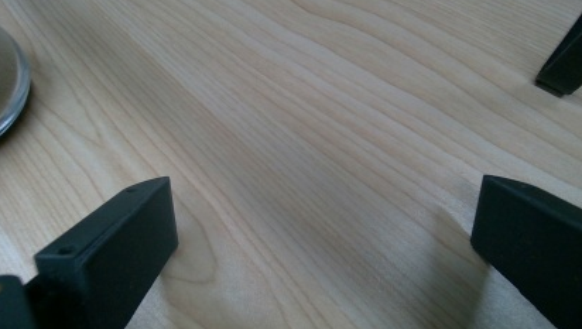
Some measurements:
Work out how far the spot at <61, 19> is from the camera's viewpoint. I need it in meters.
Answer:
Somewhere near 0.140 meters.
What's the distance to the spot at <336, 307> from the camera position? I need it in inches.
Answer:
Estimated at 3.4 inches.
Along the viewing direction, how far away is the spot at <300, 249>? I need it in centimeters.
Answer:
Around 9.5 centimeters.
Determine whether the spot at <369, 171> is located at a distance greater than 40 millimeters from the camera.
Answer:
Yes.
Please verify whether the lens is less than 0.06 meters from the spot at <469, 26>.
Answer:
No.
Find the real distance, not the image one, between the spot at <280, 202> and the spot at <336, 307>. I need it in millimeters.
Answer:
They're about 36 millimeters apart.
